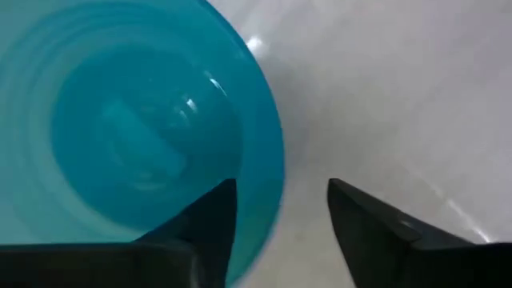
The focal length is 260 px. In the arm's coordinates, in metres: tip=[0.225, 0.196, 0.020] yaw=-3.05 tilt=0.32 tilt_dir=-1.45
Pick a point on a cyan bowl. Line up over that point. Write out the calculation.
Cyan bowl: at (137, 137)
Going straight down, the gripper lands at: (279, 184)
Error right in the picture ≈ -0.070 m
Error up in the picture ≈ 0.024 m
Picture right, in the arm's axes = (cos(yaw), sin(yaw)) = (cos(-3.05), sin(-3.05)) = (-0.996, -0.091)
Picture up, in the arm's axes = (-sin(yaw), cos(yaw)) = (0.091, -0.996)
Move = error right · picture right + error up · picture up = -0.070 · (-0.996, -0.091) + 0.024 · (0.091, -0.996) = (0.072, -0.018) m
New position = tip + move = (0.225, 0.196) + (0.072, -0.018) = (0.297, 0.178) m
Length of the move = √(0.072² + (-0.018)²) = 0.074 m
Lined up before the move (within 0.02 m)? 0.074 ≥ 0.02, so no
